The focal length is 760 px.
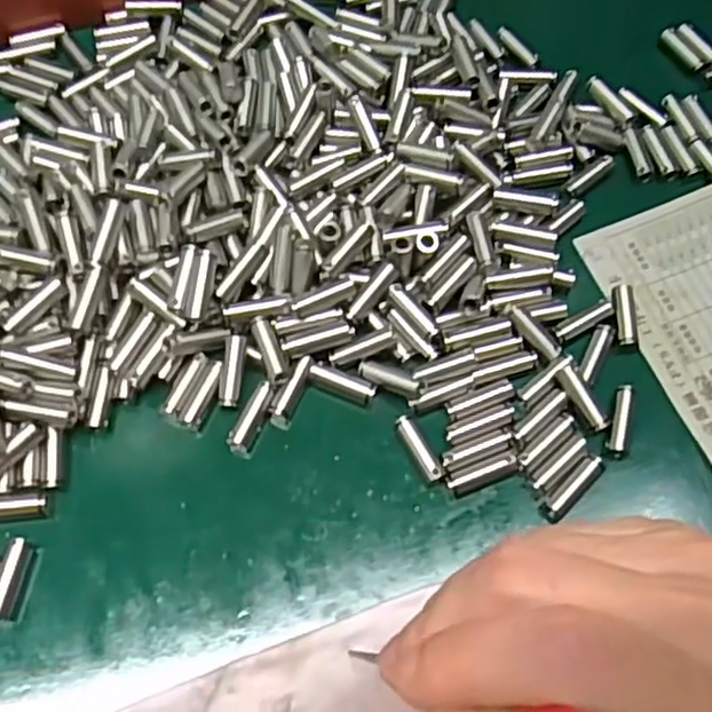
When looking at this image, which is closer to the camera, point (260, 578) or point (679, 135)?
point (260, 578)

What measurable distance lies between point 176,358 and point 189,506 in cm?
5.3

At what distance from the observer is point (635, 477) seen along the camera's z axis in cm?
25.7

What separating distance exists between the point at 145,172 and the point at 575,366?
0.180m

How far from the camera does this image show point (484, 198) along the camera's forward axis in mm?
291

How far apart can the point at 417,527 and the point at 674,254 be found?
144mm

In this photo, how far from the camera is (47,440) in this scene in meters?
0.259

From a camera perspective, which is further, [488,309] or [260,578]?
[488,309]

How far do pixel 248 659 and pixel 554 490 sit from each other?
110 mm

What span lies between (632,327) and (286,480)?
0.134m

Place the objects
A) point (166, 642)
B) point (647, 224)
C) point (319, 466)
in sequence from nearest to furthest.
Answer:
point (166, 642) → point (319, 466) → point (647, 224)

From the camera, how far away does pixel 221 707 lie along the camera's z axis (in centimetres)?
22.6

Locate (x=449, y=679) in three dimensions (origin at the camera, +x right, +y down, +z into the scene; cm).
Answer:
(1.7, 5.9, 13.8)

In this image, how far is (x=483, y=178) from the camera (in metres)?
0.292

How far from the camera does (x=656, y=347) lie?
0.274m

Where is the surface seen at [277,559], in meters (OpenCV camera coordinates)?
(-0.026, 0.066, 0.247)

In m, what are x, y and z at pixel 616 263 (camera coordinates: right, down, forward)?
(0.100, -0.035, 0.290)

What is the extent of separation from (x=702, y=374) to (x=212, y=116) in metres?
0.214

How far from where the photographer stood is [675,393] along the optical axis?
0.265m

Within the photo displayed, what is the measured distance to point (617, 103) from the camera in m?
0.307

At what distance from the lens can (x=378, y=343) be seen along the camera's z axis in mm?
266

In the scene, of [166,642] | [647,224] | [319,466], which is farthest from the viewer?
[647,224]

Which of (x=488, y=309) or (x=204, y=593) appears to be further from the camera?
(x=488, y=309)
